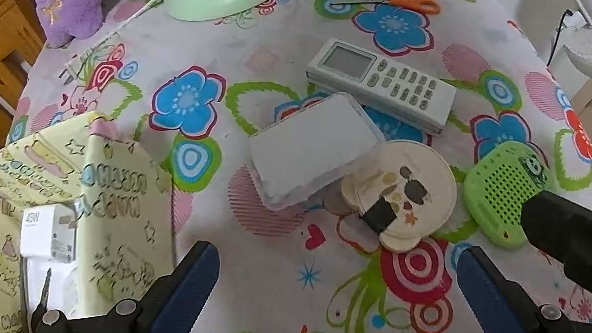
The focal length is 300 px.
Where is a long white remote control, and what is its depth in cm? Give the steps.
Position in the image: (381, 83)
Edges: (315, 55), (450, 113)
Size in the image = sqrt((450 - 315)**2 + (113 - 55)**2) = 147 px
True size ~ 12.0 cm
Depth = focal length * true size / size in the image = 300 * 12.0 / 147 = 24.5 cm
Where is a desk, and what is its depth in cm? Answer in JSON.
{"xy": [283, 308], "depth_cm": 17.6}
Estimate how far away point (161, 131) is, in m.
0.229
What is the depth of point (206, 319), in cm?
16.9
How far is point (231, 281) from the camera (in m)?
0.181
